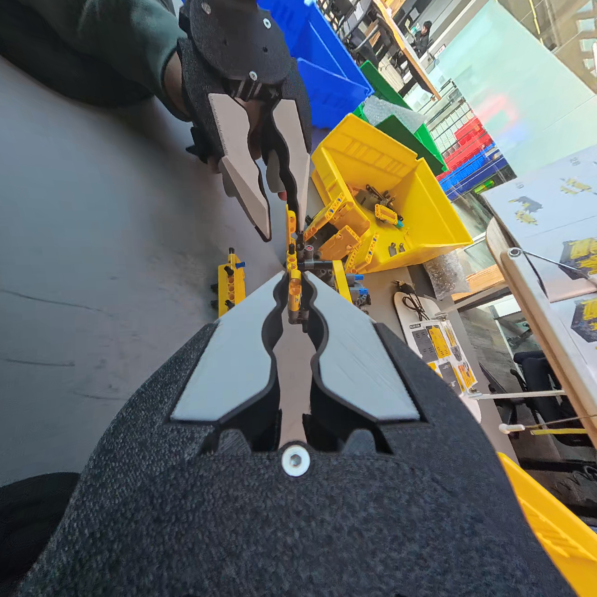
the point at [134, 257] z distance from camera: 20 cm
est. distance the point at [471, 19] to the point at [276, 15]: 633 cm
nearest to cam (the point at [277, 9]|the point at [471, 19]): The point at [277, 9]
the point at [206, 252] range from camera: 24 cm
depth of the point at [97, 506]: 5 cm
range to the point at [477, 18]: 414 cm
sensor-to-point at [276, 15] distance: 46 cm
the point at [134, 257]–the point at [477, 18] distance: 680 cm
